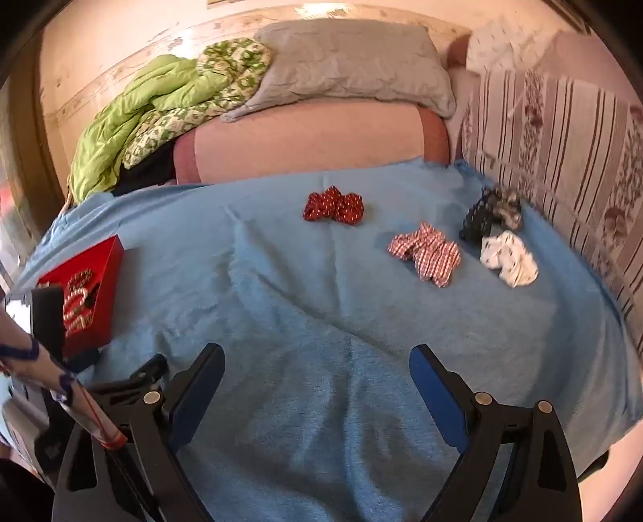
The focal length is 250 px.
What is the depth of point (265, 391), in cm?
17.4
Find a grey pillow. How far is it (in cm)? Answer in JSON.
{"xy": [382, 76], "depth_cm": 48.8}
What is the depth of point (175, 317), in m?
0.238
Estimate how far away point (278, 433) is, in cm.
14.6
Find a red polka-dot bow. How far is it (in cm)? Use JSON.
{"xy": [345, 209], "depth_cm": 34.5}
